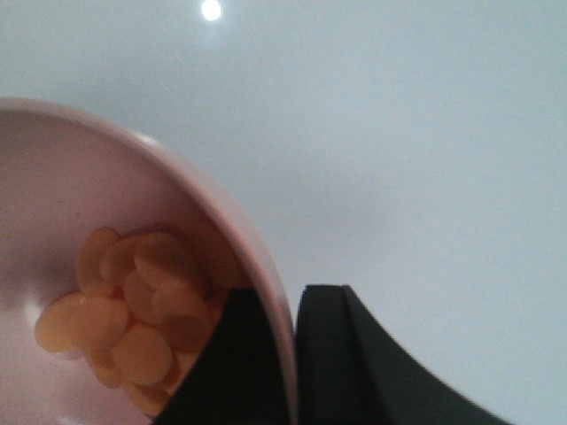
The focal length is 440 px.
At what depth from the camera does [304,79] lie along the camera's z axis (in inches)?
9.32

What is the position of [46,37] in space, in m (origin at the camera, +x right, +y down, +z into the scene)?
(-0.126, -0.089, 0.237)

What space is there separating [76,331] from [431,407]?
126mm

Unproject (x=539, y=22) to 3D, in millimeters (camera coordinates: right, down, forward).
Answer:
(142, -99, 241)

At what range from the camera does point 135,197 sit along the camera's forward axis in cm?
14.2

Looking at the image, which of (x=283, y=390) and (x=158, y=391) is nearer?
(x=283, y=390)

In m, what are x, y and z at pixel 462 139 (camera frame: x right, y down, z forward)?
(0.098, -0.034, 0.235)

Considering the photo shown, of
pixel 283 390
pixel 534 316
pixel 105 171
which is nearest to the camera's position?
pixel 283 390

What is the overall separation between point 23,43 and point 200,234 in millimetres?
175

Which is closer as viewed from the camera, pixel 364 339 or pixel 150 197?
pixel 364 339

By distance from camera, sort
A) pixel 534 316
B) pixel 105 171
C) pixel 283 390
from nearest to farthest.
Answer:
pixel 283 390 → pixel 105 171 → pixel 534 316

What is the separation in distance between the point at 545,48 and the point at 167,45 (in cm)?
20.5

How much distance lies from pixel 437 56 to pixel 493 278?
12.2 cm

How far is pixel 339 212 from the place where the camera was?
0.749 ft

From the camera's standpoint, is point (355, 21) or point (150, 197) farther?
point (355, 21)

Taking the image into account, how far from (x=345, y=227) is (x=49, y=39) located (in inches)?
7.42

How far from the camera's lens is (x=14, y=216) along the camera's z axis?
14.3 cm

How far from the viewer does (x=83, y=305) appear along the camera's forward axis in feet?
0.50

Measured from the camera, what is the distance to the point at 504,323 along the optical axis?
226 mm

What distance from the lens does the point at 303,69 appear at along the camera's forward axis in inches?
9.34

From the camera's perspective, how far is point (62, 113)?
22.9 cm

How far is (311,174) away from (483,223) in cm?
9.4

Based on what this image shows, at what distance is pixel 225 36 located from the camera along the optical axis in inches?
9.37
